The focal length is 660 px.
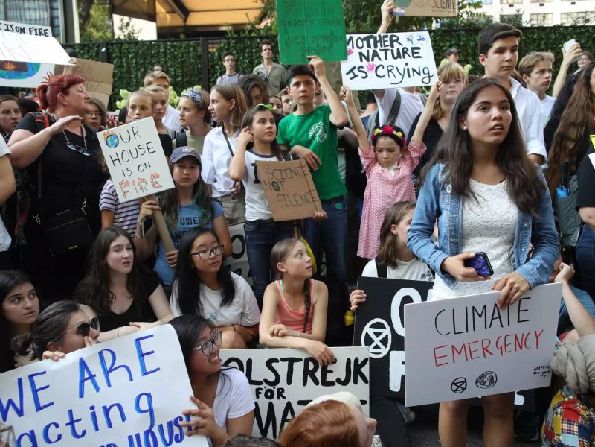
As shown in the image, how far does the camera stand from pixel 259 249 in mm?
4646

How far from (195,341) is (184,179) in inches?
73.2

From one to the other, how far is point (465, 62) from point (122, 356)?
11.5 m

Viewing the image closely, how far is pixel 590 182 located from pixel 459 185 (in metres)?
0.87

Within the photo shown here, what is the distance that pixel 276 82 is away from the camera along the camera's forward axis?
429 inches

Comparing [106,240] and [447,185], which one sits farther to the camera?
[106,240]

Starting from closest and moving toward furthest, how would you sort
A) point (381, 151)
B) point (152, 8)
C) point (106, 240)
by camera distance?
point (106, 240) → point (381, 151) → point (152, 8)

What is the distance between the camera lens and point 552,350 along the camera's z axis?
280 centimetres

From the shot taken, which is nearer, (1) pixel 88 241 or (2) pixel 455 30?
(1) pixel 88 241

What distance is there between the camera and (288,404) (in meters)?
3.66

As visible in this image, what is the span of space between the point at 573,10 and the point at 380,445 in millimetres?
65740

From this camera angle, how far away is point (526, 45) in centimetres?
1311

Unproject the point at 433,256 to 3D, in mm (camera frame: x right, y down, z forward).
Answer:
(551, 134, 2669)

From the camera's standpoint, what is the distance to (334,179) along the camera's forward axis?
4858 millimetres

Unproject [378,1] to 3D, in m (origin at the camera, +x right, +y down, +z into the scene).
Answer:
(1.87, -5.09, 15.21)

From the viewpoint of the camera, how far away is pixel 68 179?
4394mm

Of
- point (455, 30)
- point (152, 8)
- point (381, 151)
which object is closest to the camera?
point (381, 151)

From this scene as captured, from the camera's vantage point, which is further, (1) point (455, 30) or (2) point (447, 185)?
(1) point (455, 30)

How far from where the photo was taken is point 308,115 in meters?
4.92

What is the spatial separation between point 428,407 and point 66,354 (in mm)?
2099

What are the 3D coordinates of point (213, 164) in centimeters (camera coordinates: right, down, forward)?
(-64, -45, 505)

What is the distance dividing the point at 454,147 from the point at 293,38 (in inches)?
99.6

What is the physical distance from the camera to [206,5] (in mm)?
21107
